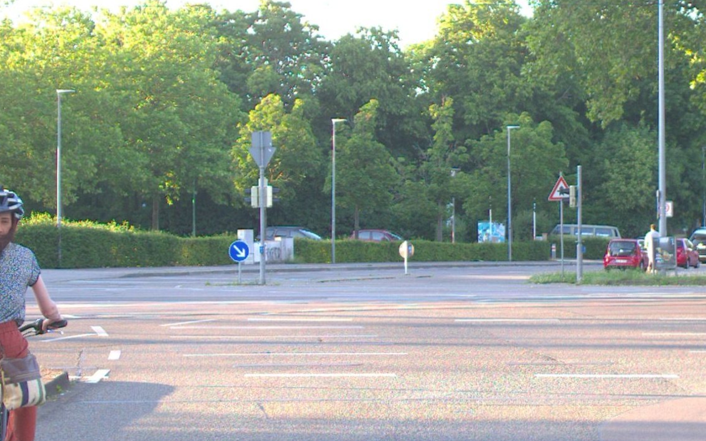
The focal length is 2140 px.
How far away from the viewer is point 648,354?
24811mm

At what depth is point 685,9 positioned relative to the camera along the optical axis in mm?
62170

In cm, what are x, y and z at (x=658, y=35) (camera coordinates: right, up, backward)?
(901, 542, -6312)

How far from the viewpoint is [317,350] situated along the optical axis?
1004 inches

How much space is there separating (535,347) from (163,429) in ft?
32.3

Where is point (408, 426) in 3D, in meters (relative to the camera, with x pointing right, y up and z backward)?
(0.44, -1.63, -16.96)

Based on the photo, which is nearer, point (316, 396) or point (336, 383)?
point (316, 396)

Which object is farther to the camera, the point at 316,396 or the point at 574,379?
the point at 574,379

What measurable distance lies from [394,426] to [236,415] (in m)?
1.59

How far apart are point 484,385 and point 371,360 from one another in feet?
10.4

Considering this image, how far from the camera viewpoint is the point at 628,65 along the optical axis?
6984cm

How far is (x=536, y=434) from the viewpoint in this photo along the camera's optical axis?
16.4m

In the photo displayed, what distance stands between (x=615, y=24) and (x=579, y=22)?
48.4 inches

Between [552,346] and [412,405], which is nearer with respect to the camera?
[412,405]

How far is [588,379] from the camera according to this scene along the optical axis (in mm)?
22035

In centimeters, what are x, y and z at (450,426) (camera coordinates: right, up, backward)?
(78, -163, -1701)

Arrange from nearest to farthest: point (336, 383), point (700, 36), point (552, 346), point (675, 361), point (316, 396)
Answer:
1. point (316, 396)
2. point (336, 383)
3. point (675, 361)
4. point (552, 346)
5. point (700, 36)

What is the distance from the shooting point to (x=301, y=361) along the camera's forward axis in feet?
78.3

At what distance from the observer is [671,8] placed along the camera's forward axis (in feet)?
206

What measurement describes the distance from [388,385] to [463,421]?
3.19m

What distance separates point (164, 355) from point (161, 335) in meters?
3.05

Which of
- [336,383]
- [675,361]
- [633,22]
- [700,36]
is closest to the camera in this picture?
[336,383]

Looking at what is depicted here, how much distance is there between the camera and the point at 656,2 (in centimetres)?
6302
